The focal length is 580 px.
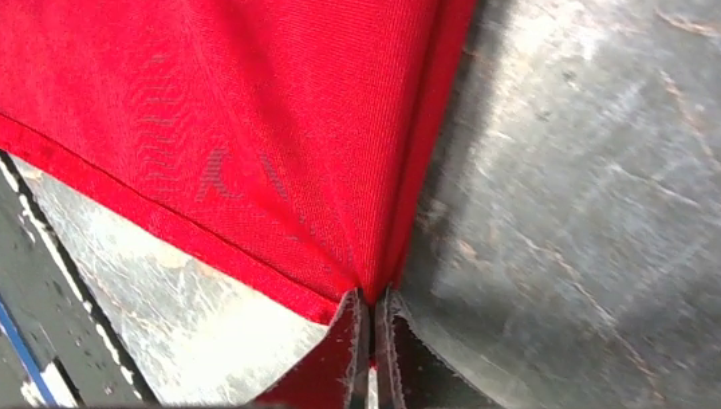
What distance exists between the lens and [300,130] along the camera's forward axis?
0.16 m

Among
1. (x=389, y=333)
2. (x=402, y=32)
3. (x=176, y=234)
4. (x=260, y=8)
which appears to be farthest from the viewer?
(x=176, y=234)

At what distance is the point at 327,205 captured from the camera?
0.15m

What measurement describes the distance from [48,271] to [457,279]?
0.618 ft

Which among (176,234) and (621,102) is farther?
(176,234)

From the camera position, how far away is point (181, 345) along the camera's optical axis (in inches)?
8.07

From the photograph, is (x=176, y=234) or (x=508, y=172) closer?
(x=508, y=172)

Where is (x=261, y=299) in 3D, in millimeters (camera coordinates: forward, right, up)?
(179, -30, -30)

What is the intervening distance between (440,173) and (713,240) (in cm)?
5.9

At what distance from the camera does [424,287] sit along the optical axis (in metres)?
0.15

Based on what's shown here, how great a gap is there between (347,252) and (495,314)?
1.62 inches

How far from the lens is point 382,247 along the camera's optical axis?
139 mm

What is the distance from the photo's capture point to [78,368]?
246 mm

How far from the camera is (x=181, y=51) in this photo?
178 millimetres

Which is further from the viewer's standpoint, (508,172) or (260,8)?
(260,8)

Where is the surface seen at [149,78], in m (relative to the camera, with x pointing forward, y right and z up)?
(0.188, -0.067, 0.040)

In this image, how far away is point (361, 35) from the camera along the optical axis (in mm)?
138

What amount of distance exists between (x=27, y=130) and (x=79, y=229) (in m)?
0.04

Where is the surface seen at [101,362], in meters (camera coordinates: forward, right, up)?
(0.236, -0.105, -0.065)

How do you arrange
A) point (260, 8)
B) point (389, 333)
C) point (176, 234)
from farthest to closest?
point (176, 234) → point (260, 8) → point (389, 333)

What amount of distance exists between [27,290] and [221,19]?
0.17 metres

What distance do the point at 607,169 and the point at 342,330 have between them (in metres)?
0.06

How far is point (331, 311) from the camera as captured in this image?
0.16 metres
